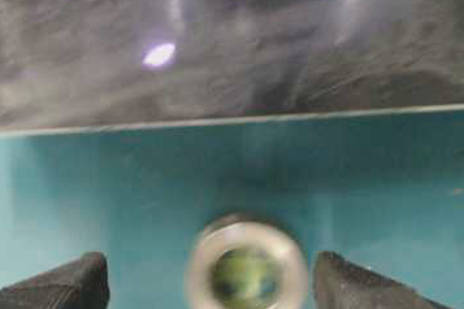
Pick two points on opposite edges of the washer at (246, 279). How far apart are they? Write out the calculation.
Physical span: about 2.5 cm
Edges: (188, 263), (306, 297)
Span in pixels = sqrt((306 - 188)^2 + (297 - 263)^2) = 123 px
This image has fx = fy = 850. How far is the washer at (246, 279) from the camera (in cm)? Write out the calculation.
Depth = focal length * physical span / span in pixels = 850 * 2.5 / 123 = 17.3 cm
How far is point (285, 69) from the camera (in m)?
0.143
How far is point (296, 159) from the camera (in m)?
0.173
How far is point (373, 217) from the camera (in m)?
0.176
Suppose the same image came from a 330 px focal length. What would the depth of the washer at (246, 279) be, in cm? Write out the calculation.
Depth = focal length * physical span / span in pixels = 330 * 2.5 / 123 = 6.7 cm
